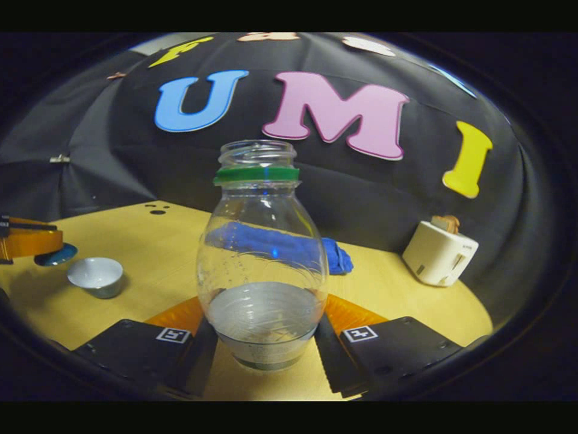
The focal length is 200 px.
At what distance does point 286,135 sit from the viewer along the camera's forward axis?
467mm

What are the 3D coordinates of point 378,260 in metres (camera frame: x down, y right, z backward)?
(0.146, 0.279, -0.536)

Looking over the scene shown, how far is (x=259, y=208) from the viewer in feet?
0.25

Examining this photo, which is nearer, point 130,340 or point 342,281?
point 130,340

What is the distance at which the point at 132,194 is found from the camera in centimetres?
57.7

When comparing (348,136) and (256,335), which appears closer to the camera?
(256,335)

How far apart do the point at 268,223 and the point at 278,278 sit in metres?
0.03

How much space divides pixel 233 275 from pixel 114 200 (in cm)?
82.5

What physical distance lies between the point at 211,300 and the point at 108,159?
33.62 inches

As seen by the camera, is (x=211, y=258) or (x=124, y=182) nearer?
(x=211, y=258)

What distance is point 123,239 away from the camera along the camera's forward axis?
345 mm

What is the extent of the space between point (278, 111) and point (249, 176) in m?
0.47

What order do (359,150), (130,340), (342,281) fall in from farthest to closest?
(359,150)
(342,281)
(130,340)

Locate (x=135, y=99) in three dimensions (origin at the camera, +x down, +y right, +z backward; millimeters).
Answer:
(-476, -502, -378)

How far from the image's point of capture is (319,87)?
0.40 meters

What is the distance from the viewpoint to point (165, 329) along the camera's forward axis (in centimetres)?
6.3

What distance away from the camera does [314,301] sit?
8.4 centimetres

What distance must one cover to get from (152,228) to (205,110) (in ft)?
1.36

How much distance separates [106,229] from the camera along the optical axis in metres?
0.36

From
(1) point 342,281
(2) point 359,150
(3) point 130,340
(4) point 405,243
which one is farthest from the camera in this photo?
(4) point 405,243

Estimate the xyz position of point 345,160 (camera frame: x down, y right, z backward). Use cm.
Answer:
(-17.2, 15.5, -48.4)

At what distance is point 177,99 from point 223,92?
143mm

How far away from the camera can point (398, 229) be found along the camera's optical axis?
22.00 inches
